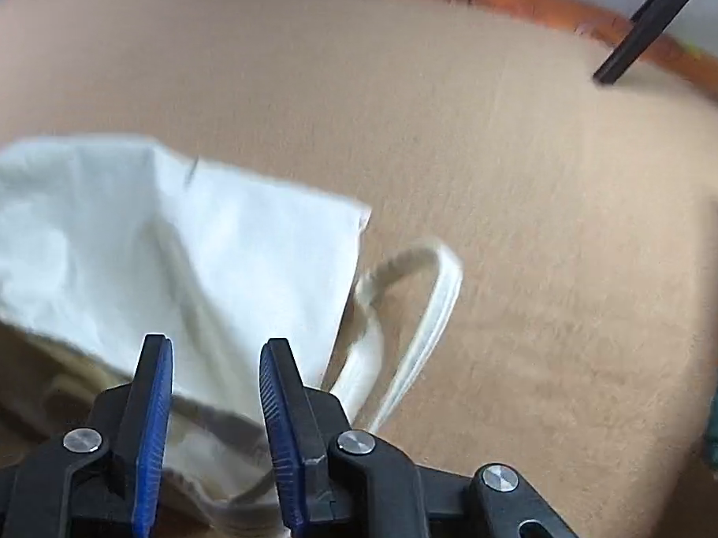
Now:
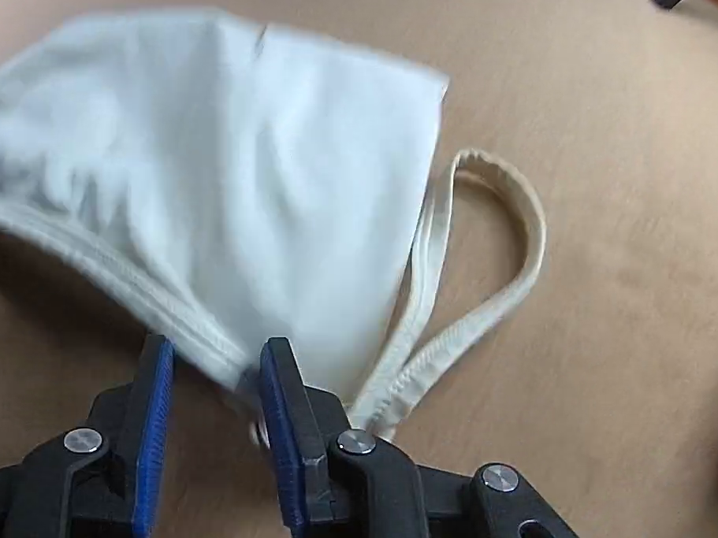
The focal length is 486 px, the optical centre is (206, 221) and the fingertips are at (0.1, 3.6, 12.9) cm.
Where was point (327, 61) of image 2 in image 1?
[252, 193]
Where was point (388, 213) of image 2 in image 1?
[305, 350]
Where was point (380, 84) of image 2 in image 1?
[300, 216]
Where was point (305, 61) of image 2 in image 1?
[232, 194]
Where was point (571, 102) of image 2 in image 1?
[501, 202]
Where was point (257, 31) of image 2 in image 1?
[189, 163]
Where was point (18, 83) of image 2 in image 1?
out of view
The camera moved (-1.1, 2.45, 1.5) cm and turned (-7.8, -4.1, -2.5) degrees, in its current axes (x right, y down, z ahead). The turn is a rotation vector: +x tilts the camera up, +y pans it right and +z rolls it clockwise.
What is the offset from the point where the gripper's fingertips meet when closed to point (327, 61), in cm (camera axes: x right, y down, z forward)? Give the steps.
Same point in image 1: (252, 193)
Lens distortion: too large to triangulate
Depth ≈ 17.6 cm
Right of the camera ≈ 4.7 cm
Down from the camera ≈ -6.2 cm
Offset = (right, down, depth) - fingertips = (4.7, -6.2, 17.6) - (0.1, 3.6, 12.9) = (4.6, -9.8, 4.7) cm
Between the fingers? no
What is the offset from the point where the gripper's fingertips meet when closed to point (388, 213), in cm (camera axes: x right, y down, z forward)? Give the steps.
Same point in image 1: (305, 350)
Lens distortion: too large to triangulate
Depth ≈ 14.0 cm
Right of the camera ≈ 5.5 cm
Down from the camera ≈ -0.2 cm
Offset = (right, down, depth) - fingertips = (5.5, -0.2, 14.0) - (0.1, 3.6, 12.9) = (5.4, -3.8, 1.1) cm
Between the fingers? no
